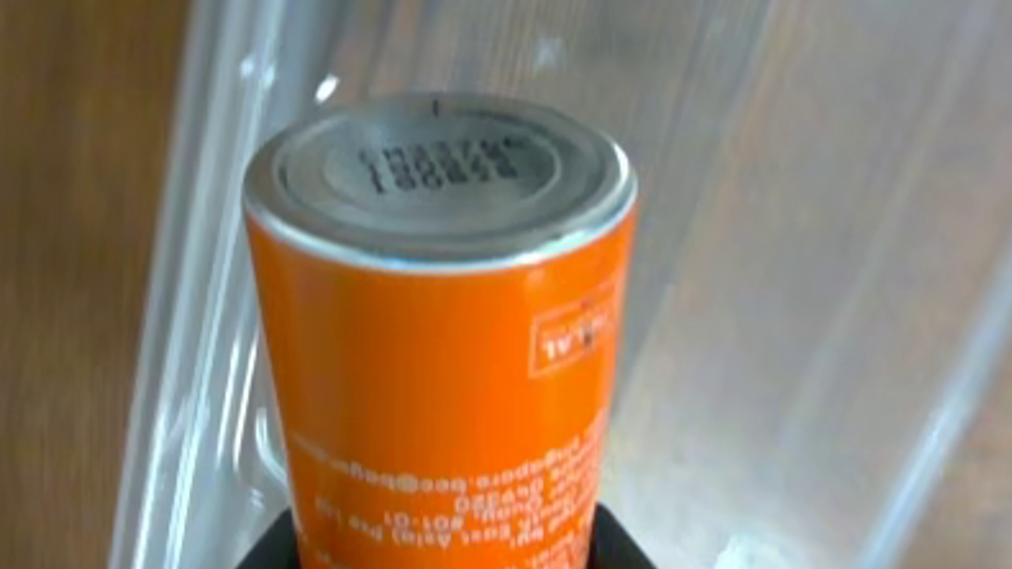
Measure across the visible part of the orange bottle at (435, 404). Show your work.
Physical size ≈ 2.5 cm
Endpoints: (280, 406), (608, 402)
Size in the image = sqrt((608 - 280)^2 + (406 - 402)^2) = 328 px
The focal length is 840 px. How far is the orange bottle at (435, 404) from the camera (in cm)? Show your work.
Depth = focal length * physical size / size in the image = 840 * 2.5 / 328 = 6.4 cm
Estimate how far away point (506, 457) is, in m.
0.06
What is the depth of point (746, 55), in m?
0.22
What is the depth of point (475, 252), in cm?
5.3
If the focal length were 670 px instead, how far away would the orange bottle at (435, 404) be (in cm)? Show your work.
Depth = focal length * physical size / size in the image = 670 * 2.5 / 328 = 5.1 cm
